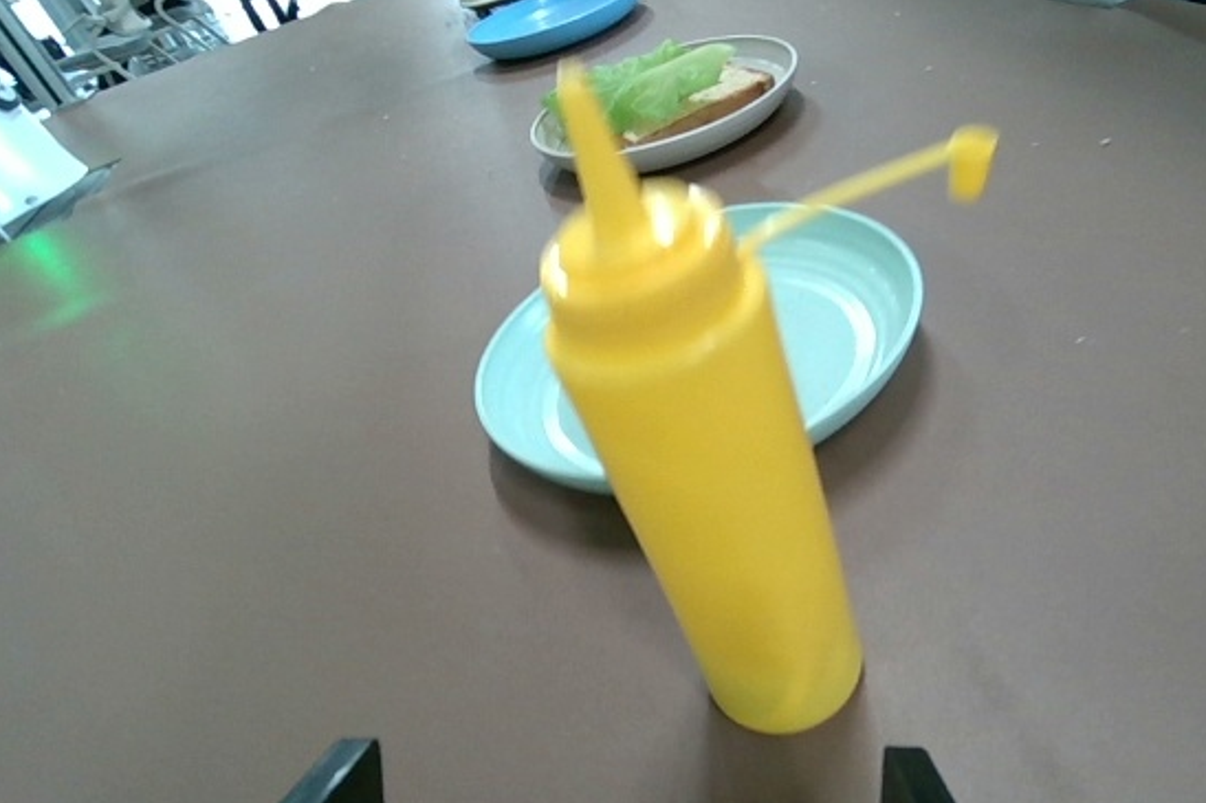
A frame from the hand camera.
**Question:** For a two-finger grasp, how wide is the yellow squeeze bottle?
**Answer:** The yellow squeeze bottle: about 4.3 cm.

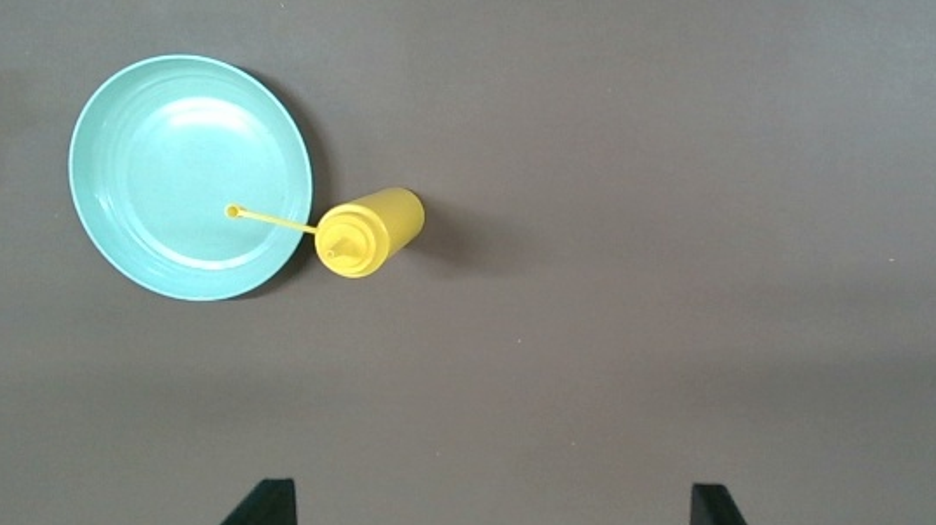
**Question:** For a two-finger grasp, how wide is the mint-green plate?
**Answer:** The mint-green plate: about 19.6 cm.

